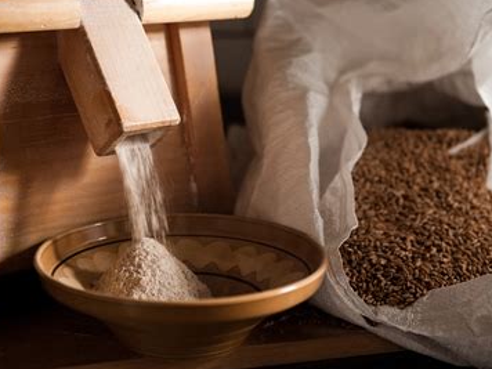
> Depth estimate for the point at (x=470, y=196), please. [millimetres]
~1351 millimetres
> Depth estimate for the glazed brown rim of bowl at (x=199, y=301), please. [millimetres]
~984 millimetres
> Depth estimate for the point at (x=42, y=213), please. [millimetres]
~1148 millimetres
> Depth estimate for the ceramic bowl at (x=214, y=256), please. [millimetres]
~1170 millimetres
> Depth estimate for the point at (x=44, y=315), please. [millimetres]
~1151 millimetres
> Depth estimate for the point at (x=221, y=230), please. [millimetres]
~1183 millimetres
